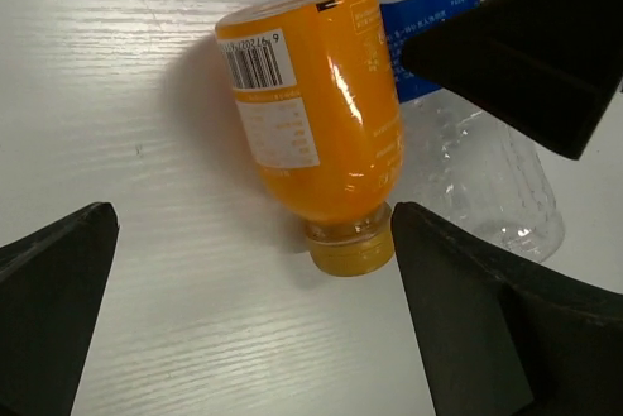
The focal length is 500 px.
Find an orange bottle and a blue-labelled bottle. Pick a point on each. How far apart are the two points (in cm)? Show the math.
Orange bottle: pixel (306, 56), depth ≈ 16.9 cm
Blue-labelled bottle: pixel (471, 168), depth ≈ 24.5 cm
Difference across the image ≈ 9.7 cm
Depth difference = 24.5 − 16.9 = 7.6 cm
Total distance = √(difference across the image² + depth difference²) = √(9.7² + 7.6²) = 12.3 cm
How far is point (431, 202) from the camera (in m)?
0.256
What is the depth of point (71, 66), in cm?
19.4
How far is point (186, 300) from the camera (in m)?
0.212
